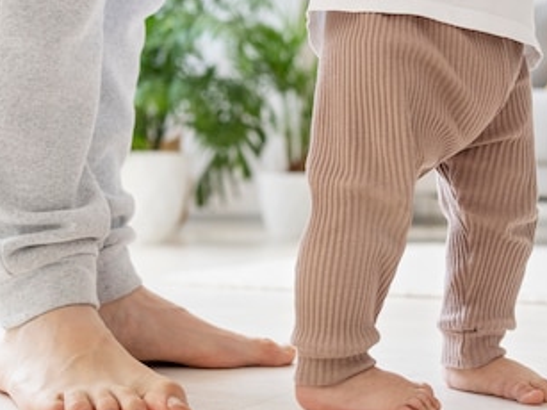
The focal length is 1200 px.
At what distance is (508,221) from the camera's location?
1141mm

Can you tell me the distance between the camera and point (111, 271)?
1291 mm

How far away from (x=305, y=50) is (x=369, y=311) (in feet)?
11.8

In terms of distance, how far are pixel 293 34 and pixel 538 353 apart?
2756 millimetres

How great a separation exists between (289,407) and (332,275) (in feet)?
0.45

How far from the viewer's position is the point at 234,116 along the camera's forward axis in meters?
3.96

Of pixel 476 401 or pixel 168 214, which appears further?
pixel 168 214

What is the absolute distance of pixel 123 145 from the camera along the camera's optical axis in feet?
4.20

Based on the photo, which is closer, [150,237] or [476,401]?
[476,401]

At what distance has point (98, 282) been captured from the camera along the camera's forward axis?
1.29 meters

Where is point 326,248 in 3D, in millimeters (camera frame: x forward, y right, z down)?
(1015, 45, 37)

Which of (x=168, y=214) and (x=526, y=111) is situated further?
(x=168, y=214)

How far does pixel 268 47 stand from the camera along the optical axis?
3956 millimetres

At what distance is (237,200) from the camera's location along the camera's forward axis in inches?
185

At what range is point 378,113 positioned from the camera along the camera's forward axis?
3.35ft

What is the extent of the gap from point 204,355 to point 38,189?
298 mm

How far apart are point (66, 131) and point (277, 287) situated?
3.87 feet

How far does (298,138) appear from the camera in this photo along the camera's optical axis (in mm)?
4328

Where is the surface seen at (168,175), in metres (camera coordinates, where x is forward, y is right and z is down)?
(3.62, -0.32, -0.09)

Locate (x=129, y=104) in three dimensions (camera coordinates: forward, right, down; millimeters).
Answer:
(1283, -154, -107)

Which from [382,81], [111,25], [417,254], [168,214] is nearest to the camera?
[382,81]

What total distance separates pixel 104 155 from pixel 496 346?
0.44 meters

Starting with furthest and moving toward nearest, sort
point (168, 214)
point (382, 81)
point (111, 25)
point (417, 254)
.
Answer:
point (168, 214) → point (417, 254) → point (111, 25) → point (382, 81)
